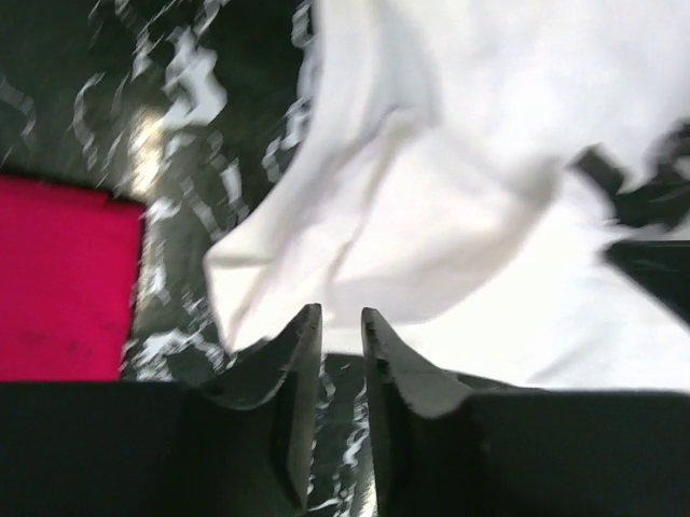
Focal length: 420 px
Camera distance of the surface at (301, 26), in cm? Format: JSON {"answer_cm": 19.7}
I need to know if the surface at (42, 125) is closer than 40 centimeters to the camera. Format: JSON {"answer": true}
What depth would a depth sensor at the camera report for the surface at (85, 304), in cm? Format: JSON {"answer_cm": 20.4}
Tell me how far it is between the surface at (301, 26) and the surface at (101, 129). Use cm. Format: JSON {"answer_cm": 10.5}
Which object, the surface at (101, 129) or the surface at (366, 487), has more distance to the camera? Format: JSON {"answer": "surface at (366, 487)"}
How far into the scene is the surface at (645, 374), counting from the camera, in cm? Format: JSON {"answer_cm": 33.6}
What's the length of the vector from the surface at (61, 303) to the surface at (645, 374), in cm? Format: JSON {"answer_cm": 40.9}
